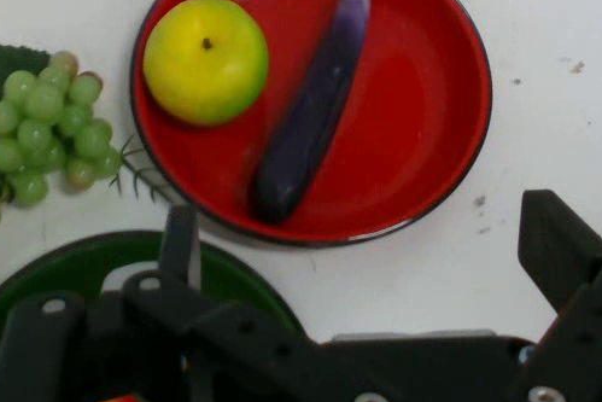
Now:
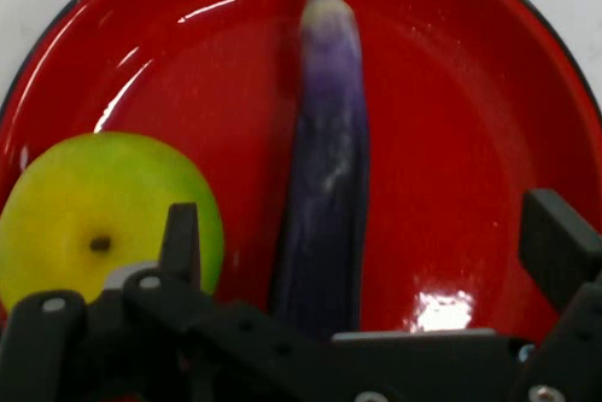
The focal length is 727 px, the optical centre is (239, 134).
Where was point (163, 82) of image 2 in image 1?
[252, 10]
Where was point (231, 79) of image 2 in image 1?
[290, 19]
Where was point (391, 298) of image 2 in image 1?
[349, 151]
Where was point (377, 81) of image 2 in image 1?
[373, 41]
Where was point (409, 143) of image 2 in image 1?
[383, 77]
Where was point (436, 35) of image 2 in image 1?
[413, 24]
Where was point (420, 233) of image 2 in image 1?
[375, 123]
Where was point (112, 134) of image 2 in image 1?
[225, 5]
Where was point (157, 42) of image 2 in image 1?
out of view
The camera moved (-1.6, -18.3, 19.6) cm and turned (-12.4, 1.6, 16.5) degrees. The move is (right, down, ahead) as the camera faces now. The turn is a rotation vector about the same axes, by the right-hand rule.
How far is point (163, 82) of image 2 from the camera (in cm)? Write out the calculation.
Same point in image 1: (252, 10)
Lens distortion: small
Corrected for the turn = (252, 10) rotated by (12.4, -1.6, -16.5) degrees = (170, -154)
Shift in y = -154 - 82 = -236 px
Pixels from centre = -154 - 134 = -288 px
Depth = (focal length * move down - pixels from centre * move ahead) / shift = (727 * (-18.3) - (-288) * 19.6) / (-236) = (-13304.1 - (-5644.8)) / (-236) = -7659.3 / (-236) = 32.5 cm
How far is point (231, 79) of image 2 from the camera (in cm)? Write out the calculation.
Same point in image 1: (290, 19)
Lens distortion: small
Corrected for the turn = (290, 19) rotated by (12.4, -1.6, -16.5) degrees = (212, -156)
Shift in y = -156 - 79 = -235 px
Pixels from centre = -156 - 134 = -290 px
Depth = (focal length * move down - pixels from centre * move ahead) / shift = (727 * (-18.3) - (-290) * 19.6) / (-235) = (-13304.1 - (-5684)) / (-235) = -7620.1 / (-235) = 32.4 cm
